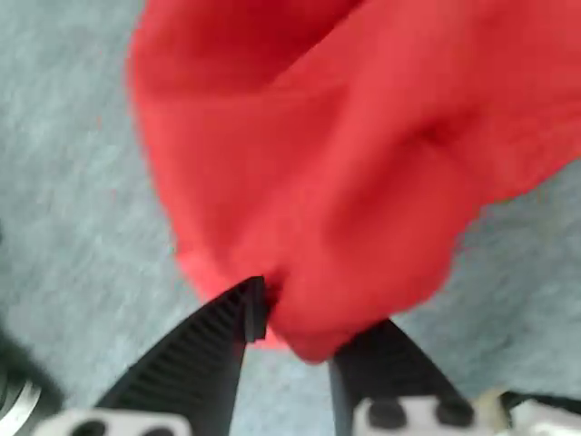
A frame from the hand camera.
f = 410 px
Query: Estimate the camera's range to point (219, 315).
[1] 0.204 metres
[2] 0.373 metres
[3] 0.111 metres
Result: [3]
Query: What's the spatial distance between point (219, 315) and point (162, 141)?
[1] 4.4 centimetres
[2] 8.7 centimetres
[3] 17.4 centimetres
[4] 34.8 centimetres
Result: [2]
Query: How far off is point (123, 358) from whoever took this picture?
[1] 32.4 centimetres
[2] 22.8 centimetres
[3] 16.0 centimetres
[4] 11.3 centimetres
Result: [2]
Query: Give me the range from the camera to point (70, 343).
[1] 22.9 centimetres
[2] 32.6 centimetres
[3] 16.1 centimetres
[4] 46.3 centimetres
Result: [1]
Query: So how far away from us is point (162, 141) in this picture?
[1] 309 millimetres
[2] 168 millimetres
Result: [2]
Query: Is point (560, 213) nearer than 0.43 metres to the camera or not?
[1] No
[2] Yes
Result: [2]
